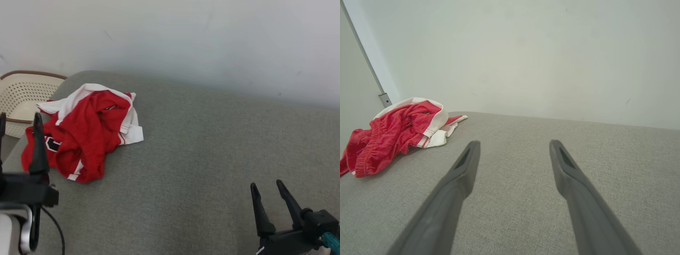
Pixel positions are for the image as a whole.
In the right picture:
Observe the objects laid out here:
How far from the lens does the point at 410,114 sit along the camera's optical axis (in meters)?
0.40

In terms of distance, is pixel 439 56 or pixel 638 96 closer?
pixel 638 96

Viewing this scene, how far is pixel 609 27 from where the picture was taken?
0.40 meters

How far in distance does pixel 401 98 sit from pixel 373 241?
97.0 centimetres

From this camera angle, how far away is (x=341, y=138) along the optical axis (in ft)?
2.71

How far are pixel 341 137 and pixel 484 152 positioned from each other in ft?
2.96

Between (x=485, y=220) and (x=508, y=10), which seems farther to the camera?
(x=508, y=10)

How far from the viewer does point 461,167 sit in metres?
0.09

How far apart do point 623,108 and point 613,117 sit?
1.47 inches

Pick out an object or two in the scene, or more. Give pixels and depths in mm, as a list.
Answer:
- garment [397,136]: 352 mm

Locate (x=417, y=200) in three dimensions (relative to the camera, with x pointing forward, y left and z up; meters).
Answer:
(0.249, 0.129, -0.104)

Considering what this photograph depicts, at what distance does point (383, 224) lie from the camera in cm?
23.0

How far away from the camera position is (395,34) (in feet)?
2.65

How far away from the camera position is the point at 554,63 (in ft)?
1.65

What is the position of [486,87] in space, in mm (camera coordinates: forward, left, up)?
(676, 90, 153)

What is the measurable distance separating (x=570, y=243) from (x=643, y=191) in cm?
10.8

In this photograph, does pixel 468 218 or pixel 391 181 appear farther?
pixel 391 181

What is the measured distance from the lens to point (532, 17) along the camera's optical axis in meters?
0.48
